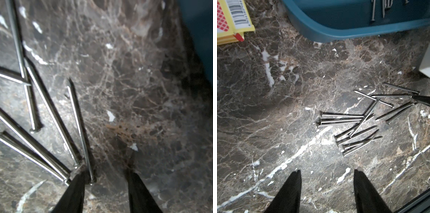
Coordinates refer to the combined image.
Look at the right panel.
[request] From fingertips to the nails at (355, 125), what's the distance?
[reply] About 10.9 centimetres.
